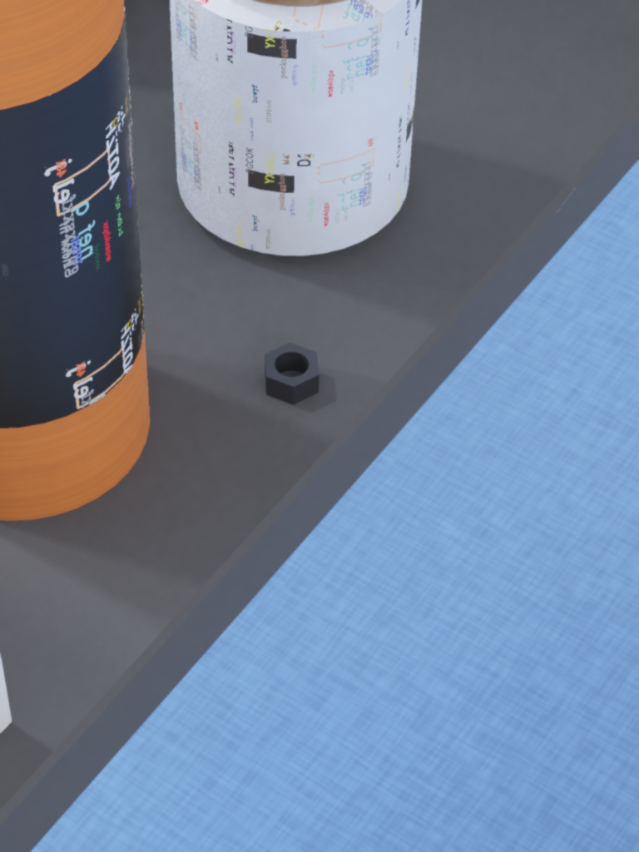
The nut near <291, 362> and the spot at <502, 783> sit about 29.1 in from each other.
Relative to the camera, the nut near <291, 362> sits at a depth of 24.1 in.
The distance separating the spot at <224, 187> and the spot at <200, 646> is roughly 5.9 in.
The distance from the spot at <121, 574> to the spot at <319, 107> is 6.0 in.
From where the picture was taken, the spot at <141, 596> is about 21.9 in away.
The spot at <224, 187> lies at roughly 24.7 in from the camera.
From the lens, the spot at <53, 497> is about 22.4 in away.
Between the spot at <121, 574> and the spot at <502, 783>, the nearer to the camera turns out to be the spot at <121, 574>.
